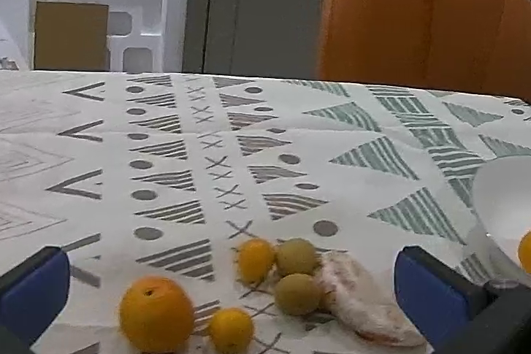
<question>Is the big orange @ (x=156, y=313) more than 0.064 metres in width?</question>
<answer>No</answer>
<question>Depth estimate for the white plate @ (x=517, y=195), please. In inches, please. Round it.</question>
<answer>16 inches</answer>
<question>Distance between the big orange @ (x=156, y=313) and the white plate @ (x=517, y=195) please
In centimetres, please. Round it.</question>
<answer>32 centimetres</answer>
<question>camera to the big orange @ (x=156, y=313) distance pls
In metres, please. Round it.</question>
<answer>0.26 metres</answer>
